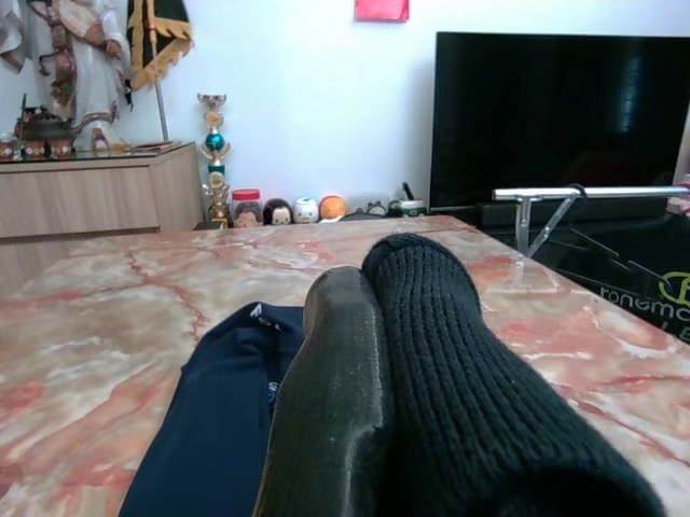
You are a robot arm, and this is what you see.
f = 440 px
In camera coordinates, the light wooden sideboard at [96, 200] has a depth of 102.0 centimetres.
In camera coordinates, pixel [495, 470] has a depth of 5.9 centimetres.
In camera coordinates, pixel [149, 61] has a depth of 141.3 centimetres.
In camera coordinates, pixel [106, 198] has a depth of 102.2 centimetres.
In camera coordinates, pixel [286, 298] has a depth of 62.7 centimetres.
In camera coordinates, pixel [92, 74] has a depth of 120.6 centimetres.
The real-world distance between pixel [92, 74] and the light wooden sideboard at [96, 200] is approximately 43.3 centimetres.
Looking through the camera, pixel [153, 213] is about 105.2 centimetres away.
